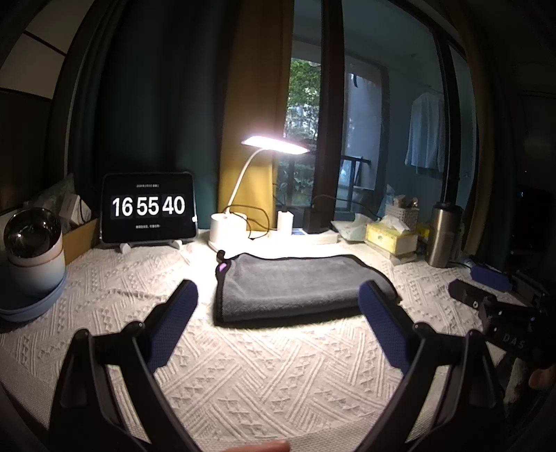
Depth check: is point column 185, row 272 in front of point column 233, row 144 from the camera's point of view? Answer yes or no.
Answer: Yes
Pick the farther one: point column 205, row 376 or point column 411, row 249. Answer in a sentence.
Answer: Between point column 205, row 376 and point column 411, row 249, the object deeper in the scene is point column 411, row 249.
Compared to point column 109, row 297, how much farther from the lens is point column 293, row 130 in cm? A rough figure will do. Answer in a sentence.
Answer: In this image, point column 293, row 130 is behind point column 109, row 297 by roughly 59 cm.
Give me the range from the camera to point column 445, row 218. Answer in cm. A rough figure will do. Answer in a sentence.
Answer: The distance from the camera to point column 445, row 218 comes out to 40 cm.
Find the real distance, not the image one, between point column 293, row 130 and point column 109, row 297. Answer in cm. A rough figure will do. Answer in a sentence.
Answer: distance from point column 293, row 130 to point column 109, row 297 is roughly 85 cm
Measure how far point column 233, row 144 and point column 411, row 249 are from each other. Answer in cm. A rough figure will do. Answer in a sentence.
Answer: From point column 233, row 144 to point column 411, row 249 it is 53 cm.
